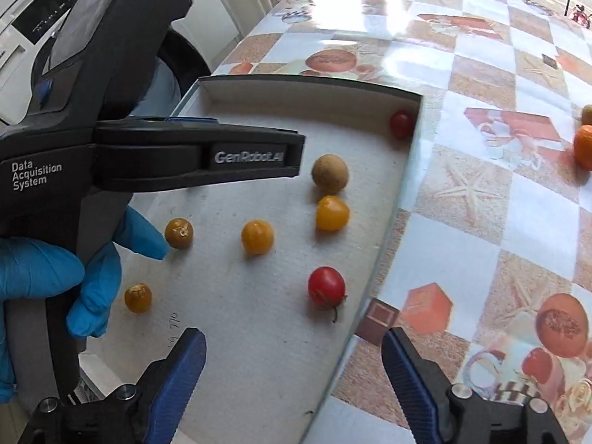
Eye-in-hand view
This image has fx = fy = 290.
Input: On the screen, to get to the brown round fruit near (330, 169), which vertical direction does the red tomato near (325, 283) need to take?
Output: up
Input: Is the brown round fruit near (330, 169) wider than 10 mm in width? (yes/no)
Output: yes
